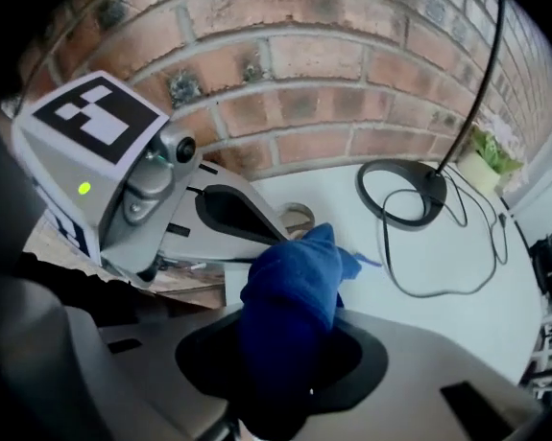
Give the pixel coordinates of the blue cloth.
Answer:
(292, 292)

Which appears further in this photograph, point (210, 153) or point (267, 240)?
point (210, 153)

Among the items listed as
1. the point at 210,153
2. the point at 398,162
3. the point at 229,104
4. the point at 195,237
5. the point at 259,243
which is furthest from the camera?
the point at 398,162

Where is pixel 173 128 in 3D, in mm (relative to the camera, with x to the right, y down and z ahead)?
(-63, -56, 71)

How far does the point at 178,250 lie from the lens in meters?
0.072

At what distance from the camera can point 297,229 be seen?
0.181 metres

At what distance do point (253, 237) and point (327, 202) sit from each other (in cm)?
13.2

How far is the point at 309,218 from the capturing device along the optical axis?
187 mm

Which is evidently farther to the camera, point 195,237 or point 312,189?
point 312,189

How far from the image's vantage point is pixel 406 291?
115 mm

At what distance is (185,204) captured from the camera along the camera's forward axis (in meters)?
0.088

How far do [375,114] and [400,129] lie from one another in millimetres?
71

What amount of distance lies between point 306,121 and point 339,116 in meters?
0.048

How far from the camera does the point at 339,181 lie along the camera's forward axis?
0.217m

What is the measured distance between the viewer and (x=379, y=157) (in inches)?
9.12

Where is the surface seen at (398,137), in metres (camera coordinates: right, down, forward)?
(0.221, -0.157, 0.194)

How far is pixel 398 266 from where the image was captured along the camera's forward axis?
0.134 meters

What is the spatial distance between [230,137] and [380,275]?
0.252m
